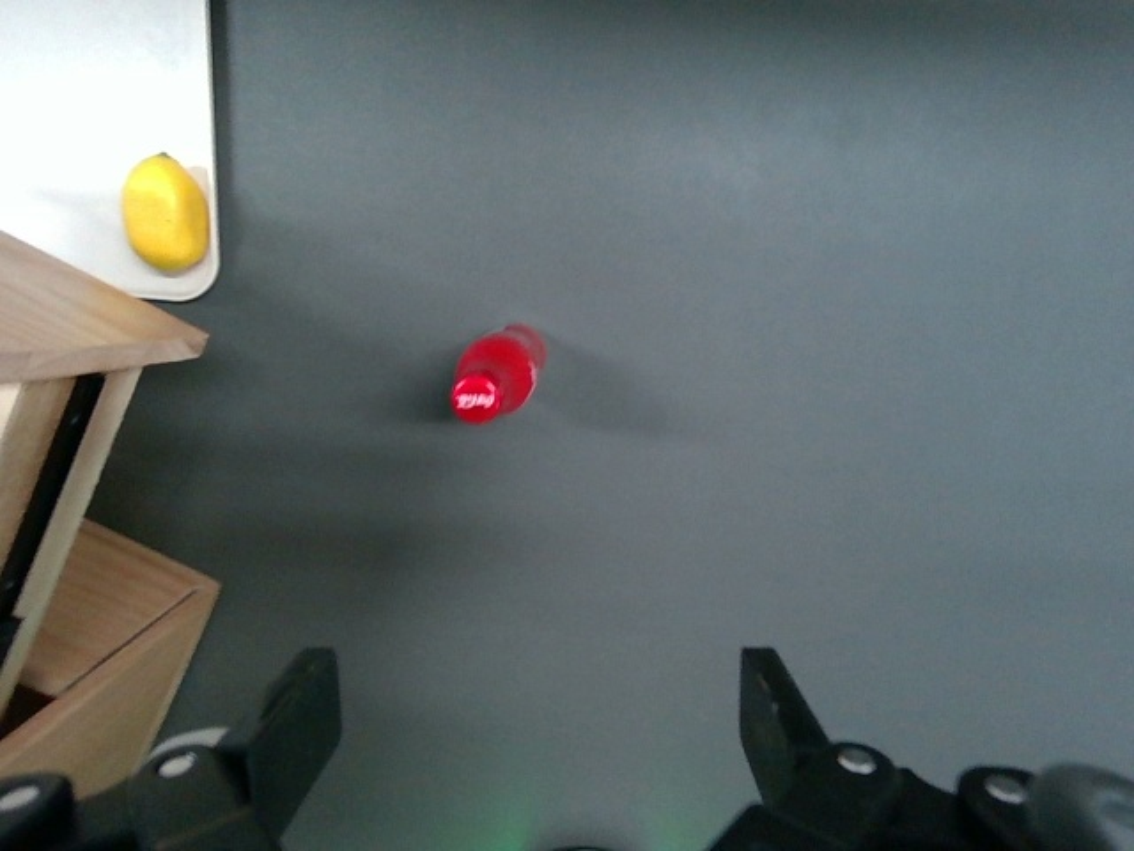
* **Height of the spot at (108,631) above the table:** 111 millimetres
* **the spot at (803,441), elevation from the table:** 0 millimetres
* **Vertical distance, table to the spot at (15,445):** 263 millimetres
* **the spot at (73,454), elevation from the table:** 225 millimetres
